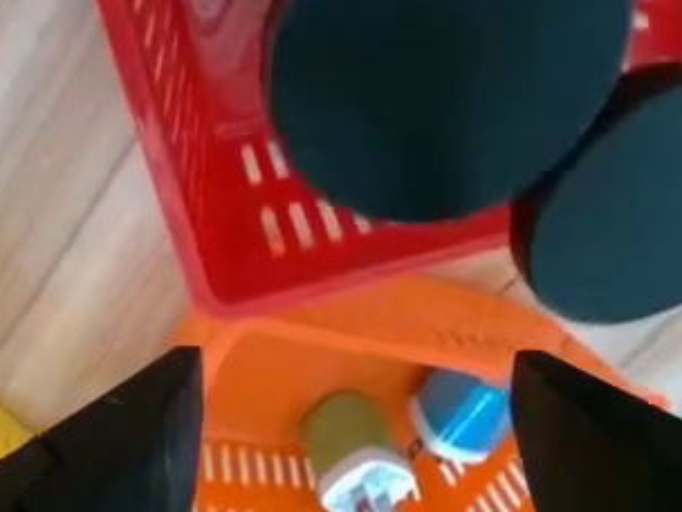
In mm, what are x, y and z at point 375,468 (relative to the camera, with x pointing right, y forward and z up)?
(11, 251, -72)

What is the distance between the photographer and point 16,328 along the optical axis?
21.9cm

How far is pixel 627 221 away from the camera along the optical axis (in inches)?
4.45

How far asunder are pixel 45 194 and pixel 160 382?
124mm

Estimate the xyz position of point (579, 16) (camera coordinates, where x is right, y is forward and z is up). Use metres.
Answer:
(0.028, 0.089, 0.029)

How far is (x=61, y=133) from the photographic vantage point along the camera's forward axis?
0.185 meters

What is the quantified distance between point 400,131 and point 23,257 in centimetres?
15.1

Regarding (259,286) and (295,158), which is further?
(259,286)

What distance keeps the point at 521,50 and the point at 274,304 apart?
0.089 m

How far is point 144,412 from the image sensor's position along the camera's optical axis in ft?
0.266

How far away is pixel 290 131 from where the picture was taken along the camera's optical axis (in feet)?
0.289

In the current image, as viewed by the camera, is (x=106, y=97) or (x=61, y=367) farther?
(x=61, y=367)

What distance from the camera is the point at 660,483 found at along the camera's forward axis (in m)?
0.072

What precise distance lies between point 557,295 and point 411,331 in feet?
0.284

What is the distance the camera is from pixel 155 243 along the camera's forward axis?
215 mm

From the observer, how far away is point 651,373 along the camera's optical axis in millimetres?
326

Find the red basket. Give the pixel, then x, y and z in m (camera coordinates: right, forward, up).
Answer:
(178, 140), at (-0.034, 0.148, 0.024)

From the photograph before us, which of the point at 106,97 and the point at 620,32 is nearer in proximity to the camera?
the point at 620,32
